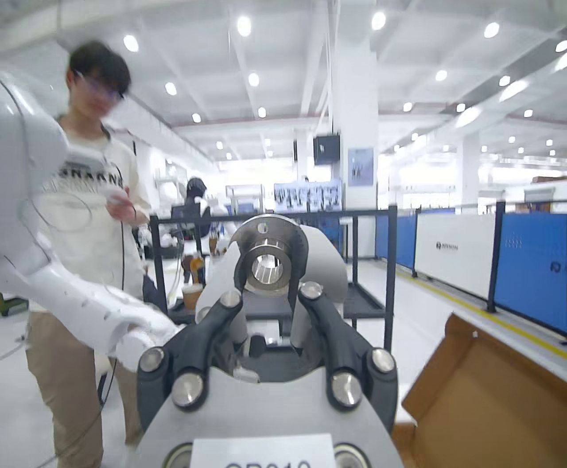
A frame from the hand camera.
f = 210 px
Question: What's the distance from my viewpoint to point (83, 235)? Use meters.
Answer: 0.57 meters

Question: Camera distance of point (469, 60)? Use meters.
Answer: 2.89 meters

Question: Point (255, 259) is how far from point (469, 60)? Use meters.
Answer: 4.74 meters

Question: depth of point (216, 155)
Use meters.
Answer: 5.69 meters

Question: Nearer to camera: point (399, 111), or point (358, 360)?
Answer: point (358, 360)

